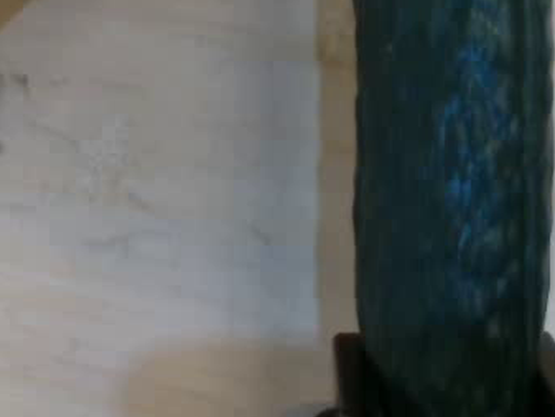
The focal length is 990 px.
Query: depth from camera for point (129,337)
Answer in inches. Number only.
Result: 10.0
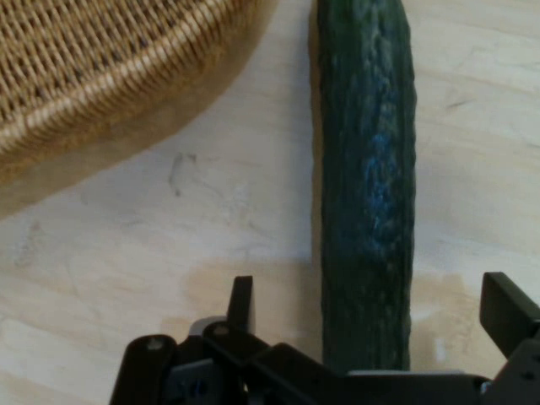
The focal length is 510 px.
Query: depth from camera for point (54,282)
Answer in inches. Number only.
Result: 9.7
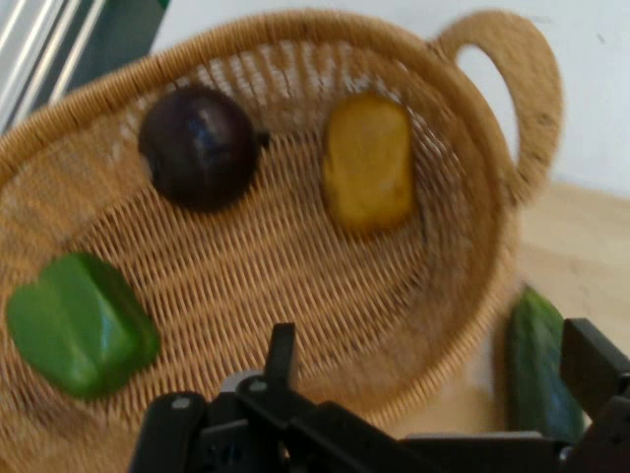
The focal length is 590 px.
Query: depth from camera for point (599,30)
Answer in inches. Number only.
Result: 15.6
